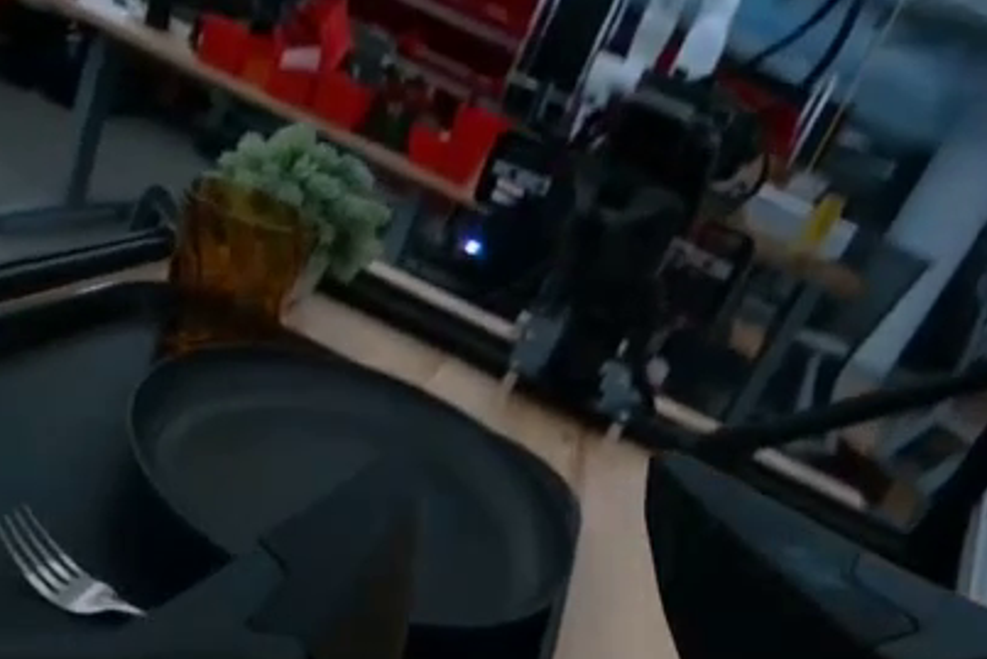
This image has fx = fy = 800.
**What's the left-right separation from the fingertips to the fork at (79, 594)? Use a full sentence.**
The side-to-side move that centers the gripper on the fork at (79, 594) is 170 millimeters left.

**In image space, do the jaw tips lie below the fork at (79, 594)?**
No.

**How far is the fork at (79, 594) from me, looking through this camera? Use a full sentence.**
The distance between the lens and the fork at (79, 594) is 319 millimeters.

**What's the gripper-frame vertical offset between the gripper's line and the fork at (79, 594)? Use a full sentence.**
The up/down move of the end effector in its own frame that lines it up with the fork at (79, 594) is 144 millimeters down.

